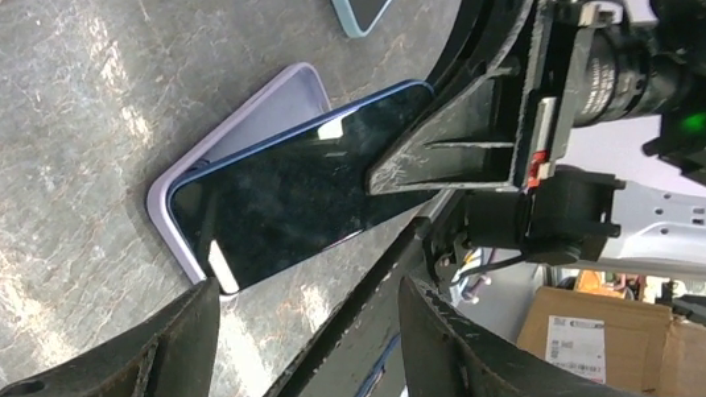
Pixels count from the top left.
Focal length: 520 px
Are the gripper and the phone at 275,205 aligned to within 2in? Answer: Nope.
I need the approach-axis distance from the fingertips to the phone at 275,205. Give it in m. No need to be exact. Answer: 0.09m.
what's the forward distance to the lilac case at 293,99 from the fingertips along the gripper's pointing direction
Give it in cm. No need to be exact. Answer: 19cm.
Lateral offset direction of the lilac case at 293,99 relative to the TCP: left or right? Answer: Left.
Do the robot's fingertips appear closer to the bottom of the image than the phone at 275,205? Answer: Yep.
